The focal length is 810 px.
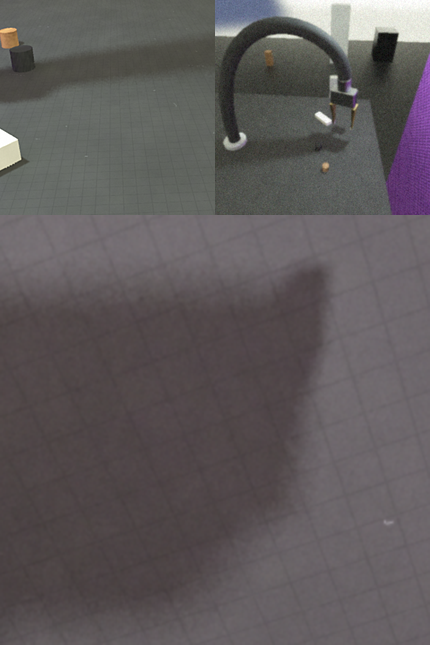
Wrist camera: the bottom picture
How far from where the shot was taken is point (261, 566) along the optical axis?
20.0 centimetres

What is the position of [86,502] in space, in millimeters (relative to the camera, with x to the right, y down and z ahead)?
(-29, 16, 186)

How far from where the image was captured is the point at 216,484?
18.7 centimetres

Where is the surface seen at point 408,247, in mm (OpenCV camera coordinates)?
(39, -37, 163)

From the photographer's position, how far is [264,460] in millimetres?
185

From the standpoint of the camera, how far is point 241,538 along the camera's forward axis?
195 mm

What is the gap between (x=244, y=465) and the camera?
18.5 centimetres

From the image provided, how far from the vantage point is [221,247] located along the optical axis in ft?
0.52

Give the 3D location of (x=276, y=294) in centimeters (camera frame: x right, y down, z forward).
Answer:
(1.2, -2.8, 16.5)

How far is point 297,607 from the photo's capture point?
20.7 centimetres

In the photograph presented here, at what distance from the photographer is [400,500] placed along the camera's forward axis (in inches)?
7.63

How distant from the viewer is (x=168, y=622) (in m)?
0.21
